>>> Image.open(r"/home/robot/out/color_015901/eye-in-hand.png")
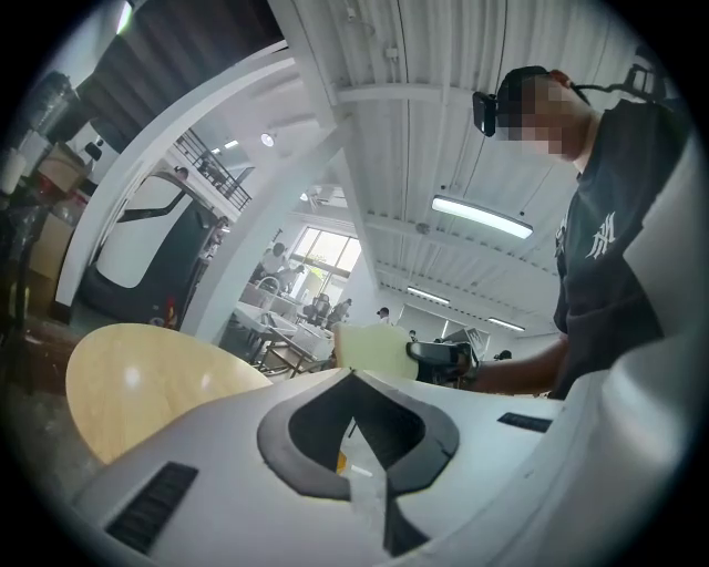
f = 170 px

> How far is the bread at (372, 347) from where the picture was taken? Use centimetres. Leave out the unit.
20.6
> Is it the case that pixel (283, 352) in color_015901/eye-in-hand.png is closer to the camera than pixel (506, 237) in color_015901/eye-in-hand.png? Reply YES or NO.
YES
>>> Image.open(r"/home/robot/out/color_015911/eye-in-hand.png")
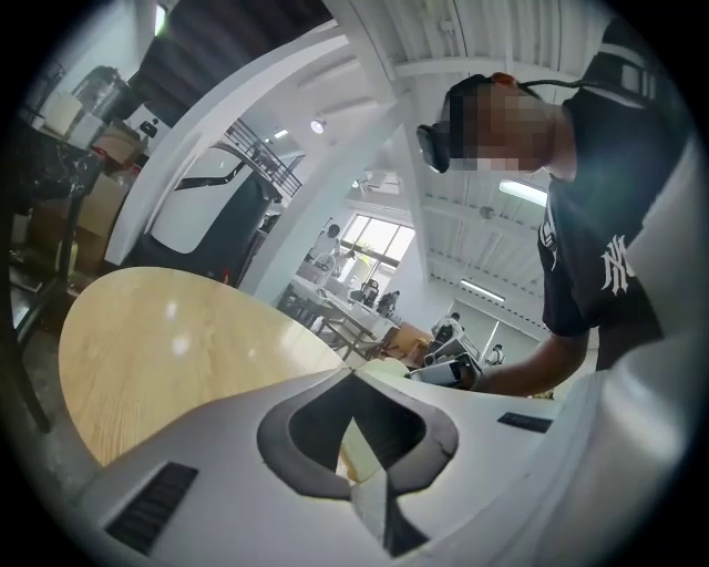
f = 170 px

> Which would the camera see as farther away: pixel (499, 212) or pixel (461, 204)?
pixel (461, 204)
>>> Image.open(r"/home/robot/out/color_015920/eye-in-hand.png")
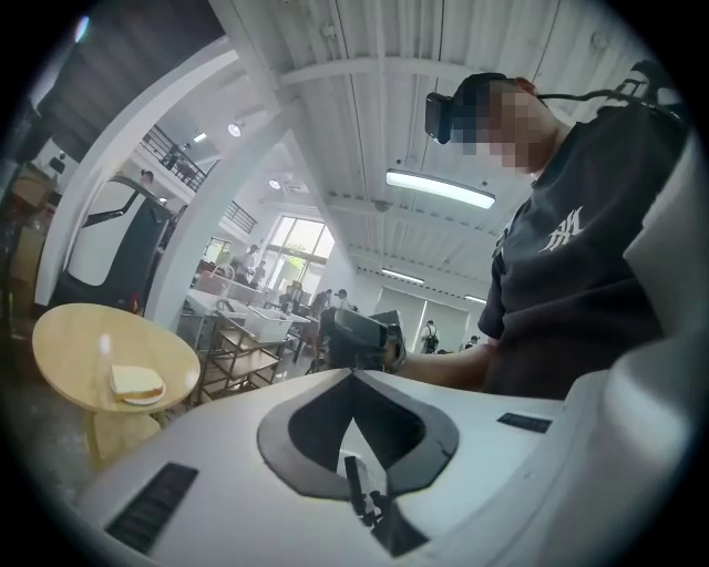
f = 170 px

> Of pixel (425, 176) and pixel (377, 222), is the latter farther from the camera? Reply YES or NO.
YES
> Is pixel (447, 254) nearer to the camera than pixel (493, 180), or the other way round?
pixel (493, 180)
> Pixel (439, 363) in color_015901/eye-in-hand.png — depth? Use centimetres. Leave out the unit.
21.7
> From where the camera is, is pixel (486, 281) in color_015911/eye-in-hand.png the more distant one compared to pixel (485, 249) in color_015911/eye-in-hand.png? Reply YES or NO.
YES
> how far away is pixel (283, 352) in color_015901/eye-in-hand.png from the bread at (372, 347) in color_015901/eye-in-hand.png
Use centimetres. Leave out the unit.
89.5
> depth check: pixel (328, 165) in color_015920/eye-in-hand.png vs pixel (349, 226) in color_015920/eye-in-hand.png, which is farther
pixel (349, 226) in color_015920/eye-in-hand.png
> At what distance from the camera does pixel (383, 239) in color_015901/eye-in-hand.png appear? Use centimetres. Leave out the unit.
284.3
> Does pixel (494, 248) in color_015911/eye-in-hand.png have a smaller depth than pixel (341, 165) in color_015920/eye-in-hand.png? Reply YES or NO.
NO
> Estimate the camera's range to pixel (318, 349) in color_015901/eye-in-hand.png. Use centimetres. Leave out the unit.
102.8
